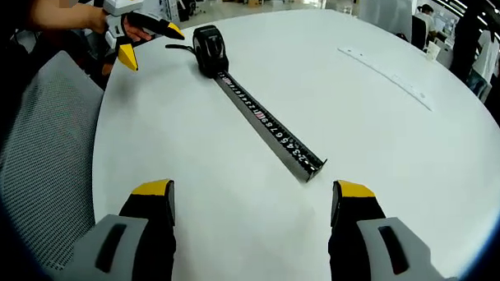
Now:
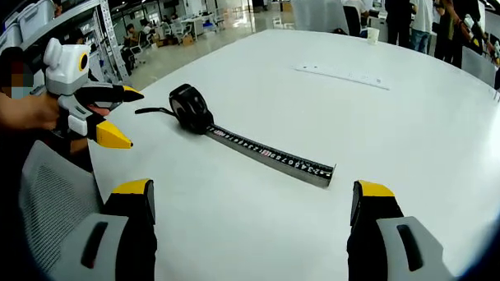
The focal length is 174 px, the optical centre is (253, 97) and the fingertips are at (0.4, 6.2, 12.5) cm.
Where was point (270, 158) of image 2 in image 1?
[260, 121]
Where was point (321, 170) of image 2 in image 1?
[308, 159]
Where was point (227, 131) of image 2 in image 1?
[235, 81]
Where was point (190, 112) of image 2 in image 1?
[205, 53]
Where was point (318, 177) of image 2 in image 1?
[300, 165]
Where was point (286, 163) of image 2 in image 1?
[273, 135]
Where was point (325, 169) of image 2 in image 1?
[313, 160]
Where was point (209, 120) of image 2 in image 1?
[223, 66]
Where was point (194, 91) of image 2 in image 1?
[215, 32]
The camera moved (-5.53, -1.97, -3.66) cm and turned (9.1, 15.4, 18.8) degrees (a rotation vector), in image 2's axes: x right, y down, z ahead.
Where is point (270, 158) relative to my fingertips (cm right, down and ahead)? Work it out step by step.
In image 1: (260, 121)
Lens distortion: small
Without the rotation = (260, 121) rotated by (-9.1, -15.4, -18.8) degrees = (225, 155)
Parallax in x = 225 − 270 = -45 px
Pixels from centre = 225 − 253 = -28 px
Depth = (focal length × move right − pixels from centre × move ahead) / parallax = (174 × (-5.53) − (-28) × (-3.66)) / (-45) = (-962.22 − 102.48) / (-45) = -1064.7 / (-45) = 23.7 cm
Right of the camera ≈ 2.3 cm
Down from the camera ≈ 8.7 cm
From the fingertips = (right, down, depth) − fingertips = (2.3, 8.7, 23.7) − (0.4, 6.2, 12.5) = (1.9, 2.5, 11.2) cm
Would closing now pinch that exact spot? no
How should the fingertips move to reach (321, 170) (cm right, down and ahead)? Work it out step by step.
In image 1: (308, 159)
Lens distortion: too large to triangulate
Depth ≈ 20.4 cm
Right of the camera ≈ 9.0 cm
Down from the camera ≈ 9.7 cm
From the fingertips = (right, down, depth) − fingertips = (9.0, 9.7, 20.4) − (0.4, 6.2, 12.5) = (8.6, 3.5, 7.9) cm
Would closing now pinch that exact spot? no
